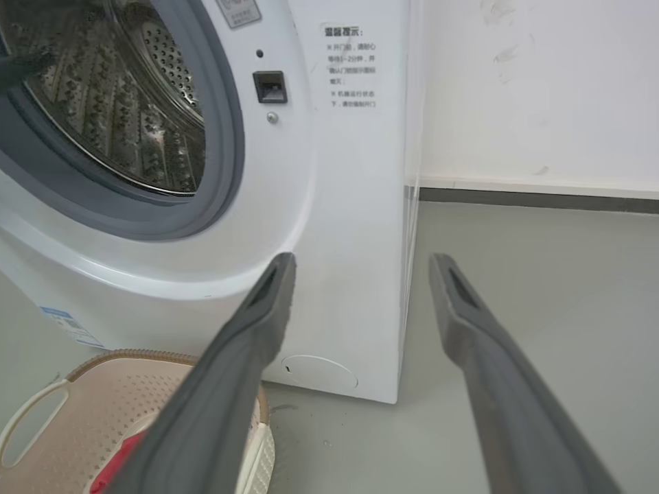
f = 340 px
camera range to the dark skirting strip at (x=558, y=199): 81.7 centimeters
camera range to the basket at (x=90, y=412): 50.0 centimeters
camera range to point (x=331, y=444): 50.6 centimeters
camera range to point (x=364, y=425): 51.9 centimeters
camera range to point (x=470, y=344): 7.9 centimeters
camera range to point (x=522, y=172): 80.7 centimeters
